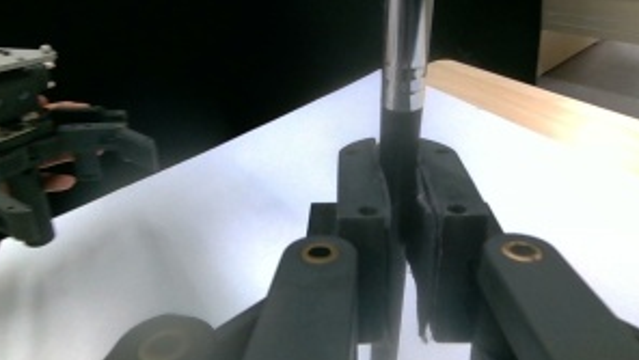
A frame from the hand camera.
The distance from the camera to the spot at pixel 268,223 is 42 centimetres.
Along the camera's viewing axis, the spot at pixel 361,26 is 131 centimetres out.
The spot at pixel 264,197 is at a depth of 46 centimetres.
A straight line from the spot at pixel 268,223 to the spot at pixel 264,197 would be 4 centimetres long.
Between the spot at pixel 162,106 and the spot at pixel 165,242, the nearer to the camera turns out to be the spot at pixel 165,242.
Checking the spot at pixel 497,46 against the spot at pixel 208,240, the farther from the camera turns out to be the spot at pixel 497,46.
